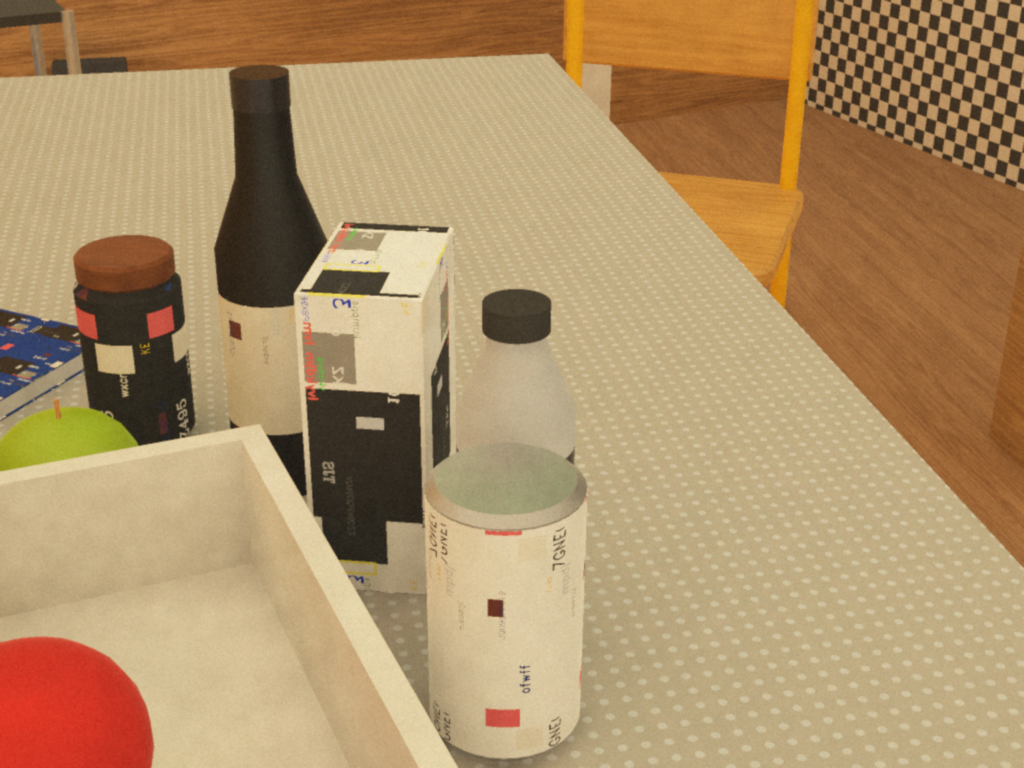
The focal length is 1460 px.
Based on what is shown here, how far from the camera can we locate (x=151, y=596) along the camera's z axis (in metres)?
0.72

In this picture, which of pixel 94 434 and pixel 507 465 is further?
pixel 94 434

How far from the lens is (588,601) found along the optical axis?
723mm

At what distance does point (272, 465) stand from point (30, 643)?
0.658ft

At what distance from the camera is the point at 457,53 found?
4064 millimetres

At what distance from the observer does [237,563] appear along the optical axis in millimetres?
743

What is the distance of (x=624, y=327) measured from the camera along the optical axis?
1.02 m

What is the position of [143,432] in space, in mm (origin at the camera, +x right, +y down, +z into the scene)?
(-213, 28, 842)

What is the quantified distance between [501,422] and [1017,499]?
2.02m

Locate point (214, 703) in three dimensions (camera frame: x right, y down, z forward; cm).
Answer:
(-13.2, 14.2, 64.6)

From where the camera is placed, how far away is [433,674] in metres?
0.62

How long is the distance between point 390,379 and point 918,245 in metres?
3.04

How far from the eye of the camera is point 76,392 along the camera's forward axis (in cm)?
92.3

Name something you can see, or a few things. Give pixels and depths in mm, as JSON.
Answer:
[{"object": "box", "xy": [377, 393], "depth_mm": 678}, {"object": "jar", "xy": [134, 336], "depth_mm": 815}]

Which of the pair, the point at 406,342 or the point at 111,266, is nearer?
the point at 406,342

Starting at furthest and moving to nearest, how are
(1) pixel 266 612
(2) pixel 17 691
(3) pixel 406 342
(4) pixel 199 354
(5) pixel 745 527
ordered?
(4) pixel 199 354
(5) pixel 745 527
(1) pixel 266 612
(3) pixel 406 342
(2) pixel 17 691

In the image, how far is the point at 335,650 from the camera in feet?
1.96

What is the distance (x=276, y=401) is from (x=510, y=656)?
252mm
